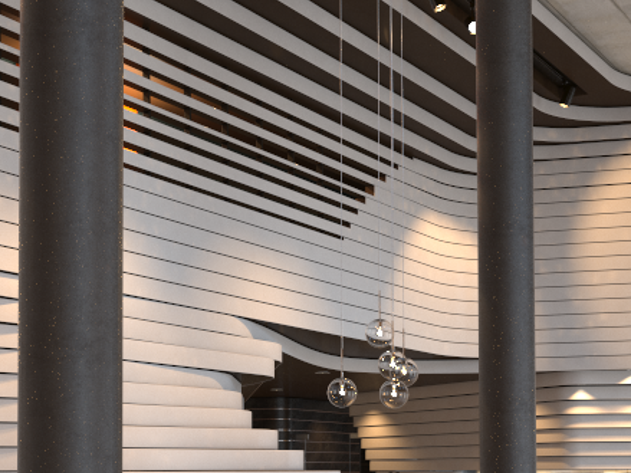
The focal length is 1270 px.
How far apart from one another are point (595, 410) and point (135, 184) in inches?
316

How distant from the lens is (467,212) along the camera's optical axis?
1641 centimetres

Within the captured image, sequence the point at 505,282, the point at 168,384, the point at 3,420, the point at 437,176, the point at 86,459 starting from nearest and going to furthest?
the point at 86,459 → the point at 505,282 → the point at 3,420 → the point at 168,384 → the point at 437,176

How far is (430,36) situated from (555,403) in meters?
5.71

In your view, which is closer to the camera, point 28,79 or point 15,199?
point 28,79

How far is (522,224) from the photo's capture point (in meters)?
8.45

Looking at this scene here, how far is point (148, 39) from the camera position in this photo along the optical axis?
11.2 metres

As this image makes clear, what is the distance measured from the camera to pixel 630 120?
52.6 feet

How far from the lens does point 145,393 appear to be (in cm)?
1031

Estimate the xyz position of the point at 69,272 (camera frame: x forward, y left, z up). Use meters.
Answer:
(4.49, 0.86, -0.13)

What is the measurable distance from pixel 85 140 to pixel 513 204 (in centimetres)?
441

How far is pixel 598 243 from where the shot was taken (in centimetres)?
1617

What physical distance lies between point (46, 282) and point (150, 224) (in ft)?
20.8

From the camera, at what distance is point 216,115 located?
470 inches

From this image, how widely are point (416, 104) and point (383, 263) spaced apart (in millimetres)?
1835

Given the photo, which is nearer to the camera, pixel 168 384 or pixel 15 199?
pixel 15 199

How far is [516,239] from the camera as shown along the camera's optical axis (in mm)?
8419

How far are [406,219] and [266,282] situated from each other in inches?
132

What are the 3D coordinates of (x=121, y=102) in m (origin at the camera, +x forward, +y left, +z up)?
(4.77, 0.71, 0.48)

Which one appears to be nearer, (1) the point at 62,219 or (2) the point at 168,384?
(1) the point at 62,219

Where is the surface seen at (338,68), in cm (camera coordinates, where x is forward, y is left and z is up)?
(1318, -23, 167)

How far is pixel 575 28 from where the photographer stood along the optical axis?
550 inches

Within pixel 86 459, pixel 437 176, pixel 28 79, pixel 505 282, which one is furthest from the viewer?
pixel 437 176
